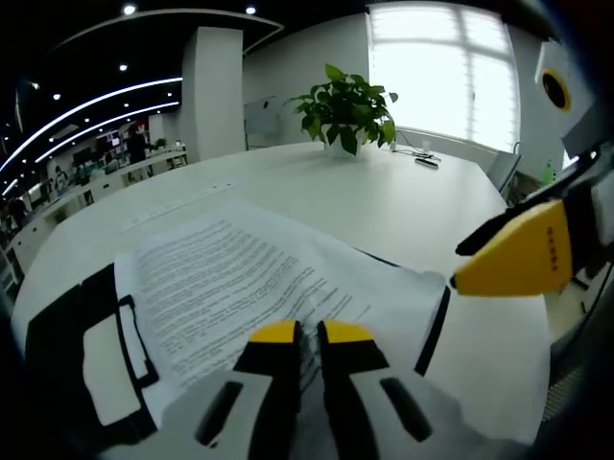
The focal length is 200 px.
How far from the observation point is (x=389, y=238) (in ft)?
0.74

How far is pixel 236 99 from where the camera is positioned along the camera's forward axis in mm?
2262

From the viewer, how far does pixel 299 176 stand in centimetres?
47.1

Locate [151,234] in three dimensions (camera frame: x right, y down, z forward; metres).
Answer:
(-0.245, 0.007, 0.243)

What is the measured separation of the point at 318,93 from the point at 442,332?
0.76 m

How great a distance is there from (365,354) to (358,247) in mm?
145

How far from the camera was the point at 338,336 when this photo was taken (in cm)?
8.8

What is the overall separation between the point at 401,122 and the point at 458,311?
91.67 inches

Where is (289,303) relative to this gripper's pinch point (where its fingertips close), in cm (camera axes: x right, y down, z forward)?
(-1.7, -0.8, 1.7)

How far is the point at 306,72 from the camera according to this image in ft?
7.37

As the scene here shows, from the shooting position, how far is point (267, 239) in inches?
8.15

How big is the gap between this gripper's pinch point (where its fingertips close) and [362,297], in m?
0.04

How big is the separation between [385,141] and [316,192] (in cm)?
52.8

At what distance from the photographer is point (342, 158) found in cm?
70.2

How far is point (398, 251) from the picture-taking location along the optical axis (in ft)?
0.66

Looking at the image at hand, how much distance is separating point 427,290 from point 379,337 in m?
0.06

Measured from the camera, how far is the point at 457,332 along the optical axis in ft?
0.35

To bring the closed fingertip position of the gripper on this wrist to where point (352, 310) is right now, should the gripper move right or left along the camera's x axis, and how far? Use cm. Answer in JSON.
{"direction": "right", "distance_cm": 2.5}

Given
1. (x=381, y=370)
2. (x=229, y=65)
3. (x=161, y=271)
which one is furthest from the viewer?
(x=229, y=65)

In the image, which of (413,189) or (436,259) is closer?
(436,259)

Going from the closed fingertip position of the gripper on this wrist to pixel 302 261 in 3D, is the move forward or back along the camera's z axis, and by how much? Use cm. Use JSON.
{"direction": "forward", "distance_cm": 5.8}

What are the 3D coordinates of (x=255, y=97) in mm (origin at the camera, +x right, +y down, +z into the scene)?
(-964, -2387, 2978)

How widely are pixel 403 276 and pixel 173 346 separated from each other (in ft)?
0.58

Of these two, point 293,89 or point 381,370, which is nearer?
point 381,370

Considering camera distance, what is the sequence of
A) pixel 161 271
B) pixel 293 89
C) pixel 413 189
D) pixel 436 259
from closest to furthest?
pixel 161 271 < pixel 436 259 < pixel 413 189 < pixel 293 89

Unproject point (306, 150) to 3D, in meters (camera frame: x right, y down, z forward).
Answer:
(-0.013, -0.365, 0.886)

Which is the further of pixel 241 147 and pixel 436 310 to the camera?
pixel 241 147
